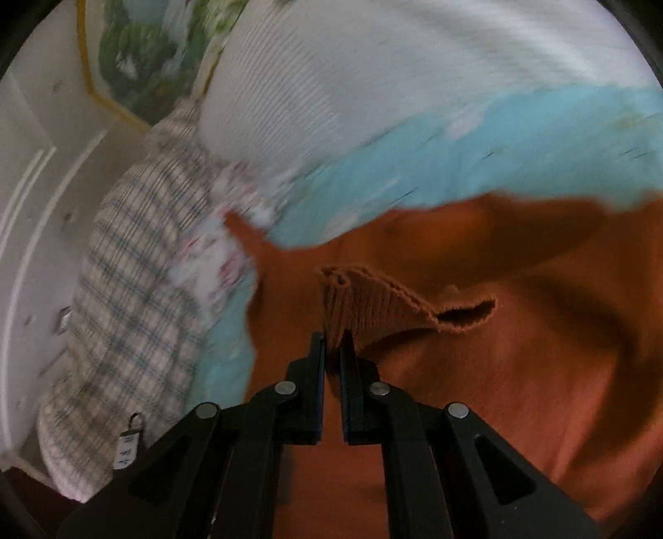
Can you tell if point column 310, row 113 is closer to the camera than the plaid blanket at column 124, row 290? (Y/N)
Y.
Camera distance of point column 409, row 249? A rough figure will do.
About 27 cm.
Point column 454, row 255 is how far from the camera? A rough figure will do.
About 23 cm.
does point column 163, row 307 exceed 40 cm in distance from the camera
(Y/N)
Y.
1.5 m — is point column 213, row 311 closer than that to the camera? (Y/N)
Y.
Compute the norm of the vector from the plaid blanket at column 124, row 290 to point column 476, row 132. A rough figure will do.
About 80 cm.
